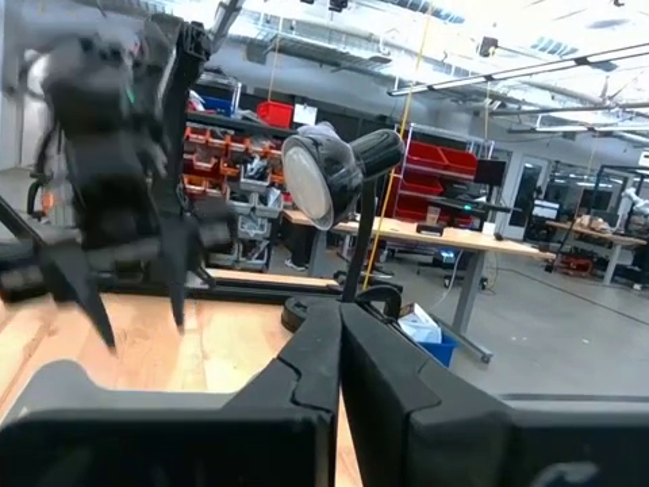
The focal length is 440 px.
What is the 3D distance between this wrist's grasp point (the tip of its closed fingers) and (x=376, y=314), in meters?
0.69

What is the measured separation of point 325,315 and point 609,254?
6743 mm

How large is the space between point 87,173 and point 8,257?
0.259ft

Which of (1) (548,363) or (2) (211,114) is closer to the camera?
(2) (211,114)

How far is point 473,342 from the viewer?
303.5 centimetres

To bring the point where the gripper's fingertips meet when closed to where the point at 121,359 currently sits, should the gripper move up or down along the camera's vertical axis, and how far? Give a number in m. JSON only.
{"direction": "down", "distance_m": 0.116}

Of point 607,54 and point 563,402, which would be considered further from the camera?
point 607,54

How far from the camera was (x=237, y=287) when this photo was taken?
2.533 feet

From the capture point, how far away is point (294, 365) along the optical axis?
7.1 cm

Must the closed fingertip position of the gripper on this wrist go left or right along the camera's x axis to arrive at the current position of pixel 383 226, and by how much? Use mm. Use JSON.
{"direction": "right", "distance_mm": 346}

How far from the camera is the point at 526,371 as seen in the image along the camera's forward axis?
2911mm

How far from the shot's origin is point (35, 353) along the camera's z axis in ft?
1.52

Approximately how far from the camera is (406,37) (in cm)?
476.9

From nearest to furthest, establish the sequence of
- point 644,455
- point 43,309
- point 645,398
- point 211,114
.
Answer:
point 644,455 < point 43,309 < point 211,114 < point 645,398

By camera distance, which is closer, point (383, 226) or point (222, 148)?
point (222, 148)

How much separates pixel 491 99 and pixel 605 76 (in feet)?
4.18

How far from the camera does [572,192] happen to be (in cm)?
569.4

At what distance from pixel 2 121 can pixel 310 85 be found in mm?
3290

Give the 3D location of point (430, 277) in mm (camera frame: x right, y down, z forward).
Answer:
(1004, 330, 4269)

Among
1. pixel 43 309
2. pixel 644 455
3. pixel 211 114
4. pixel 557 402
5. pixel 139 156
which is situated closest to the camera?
pixel 644 455

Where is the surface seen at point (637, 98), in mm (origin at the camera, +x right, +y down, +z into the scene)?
(3631, -1693, 5337)

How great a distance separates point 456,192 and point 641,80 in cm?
291.7

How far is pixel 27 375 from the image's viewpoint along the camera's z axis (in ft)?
1.39

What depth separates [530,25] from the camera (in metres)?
4.49

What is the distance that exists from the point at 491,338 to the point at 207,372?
3233mm

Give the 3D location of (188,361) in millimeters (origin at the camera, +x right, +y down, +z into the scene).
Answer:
(-165, 143, 518)

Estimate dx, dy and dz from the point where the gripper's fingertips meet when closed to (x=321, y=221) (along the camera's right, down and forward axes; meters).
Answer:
(-0.008, -0.047, 0.452)
